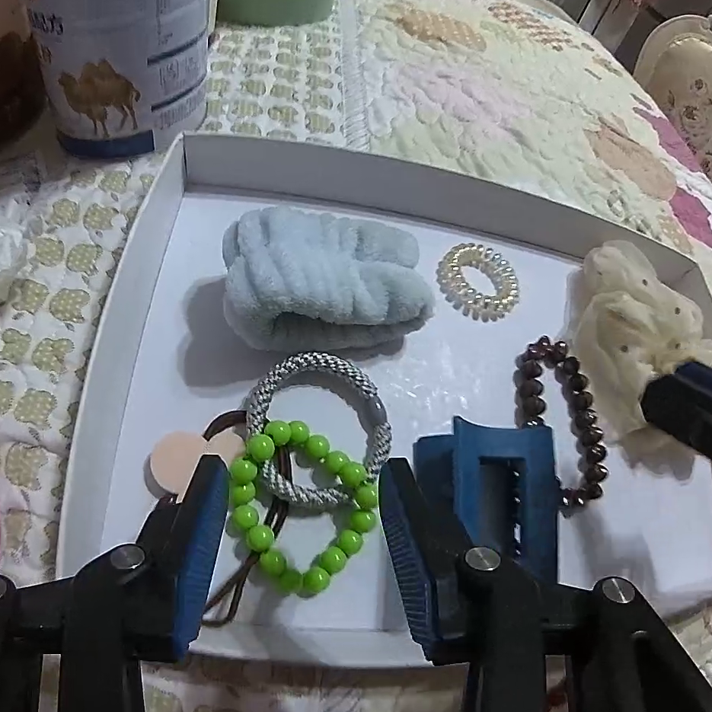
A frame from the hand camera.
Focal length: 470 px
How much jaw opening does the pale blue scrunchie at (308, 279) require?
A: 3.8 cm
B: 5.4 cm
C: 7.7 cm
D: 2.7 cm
B: 5.4 cm
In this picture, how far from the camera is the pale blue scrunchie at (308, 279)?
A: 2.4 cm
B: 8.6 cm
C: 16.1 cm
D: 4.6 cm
C: 16.1 cm
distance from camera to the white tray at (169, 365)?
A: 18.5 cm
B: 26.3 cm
A: 18.5 cm
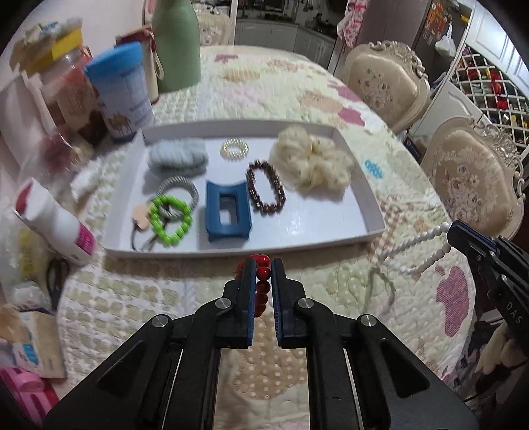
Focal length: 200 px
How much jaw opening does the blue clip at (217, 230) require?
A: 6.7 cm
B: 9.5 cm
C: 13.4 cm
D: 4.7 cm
D: 4.7 cm
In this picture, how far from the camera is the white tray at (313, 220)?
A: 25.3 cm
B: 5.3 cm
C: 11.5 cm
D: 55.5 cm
A: 25.3 cm
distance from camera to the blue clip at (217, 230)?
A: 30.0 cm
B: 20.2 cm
B: 20.2 cm
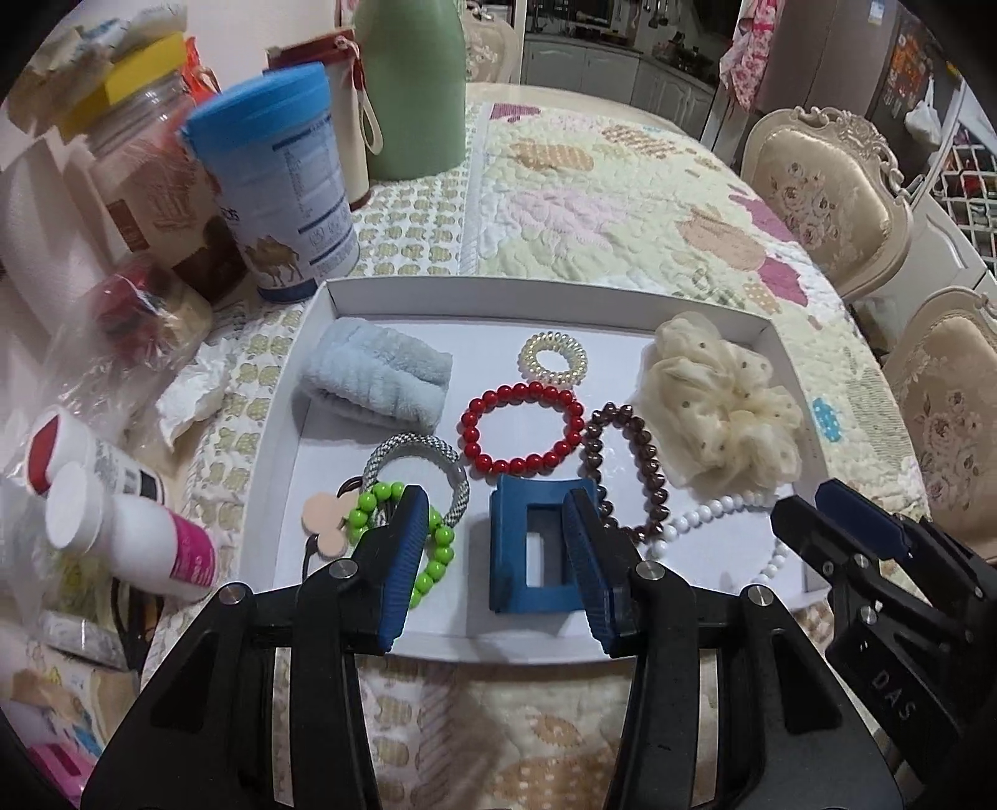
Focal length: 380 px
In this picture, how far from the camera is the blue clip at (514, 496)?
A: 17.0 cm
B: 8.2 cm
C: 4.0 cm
A: 17.0 cm
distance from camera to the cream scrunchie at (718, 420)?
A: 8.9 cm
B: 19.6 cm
B: 19.6 cm
